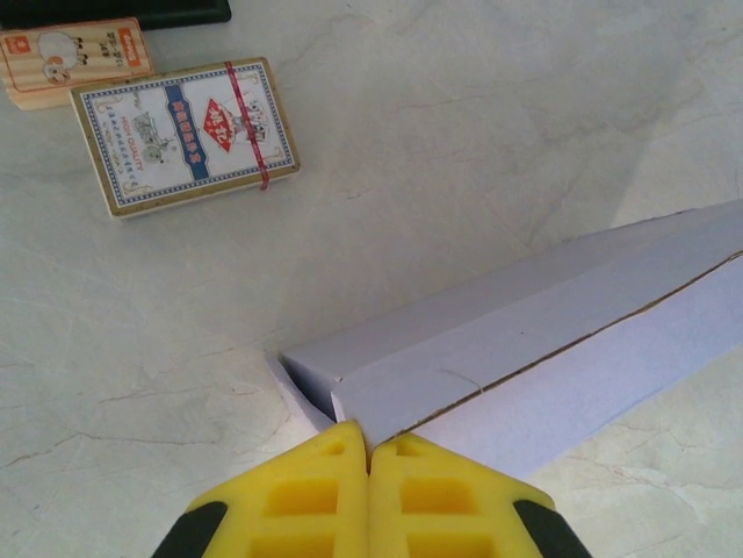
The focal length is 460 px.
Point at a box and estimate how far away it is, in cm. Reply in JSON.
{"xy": [197, 133], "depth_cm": 20.8}
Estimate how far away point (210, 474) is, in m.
0.217
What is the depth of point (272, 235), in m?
0.234
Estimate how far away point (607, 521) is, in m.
0.282
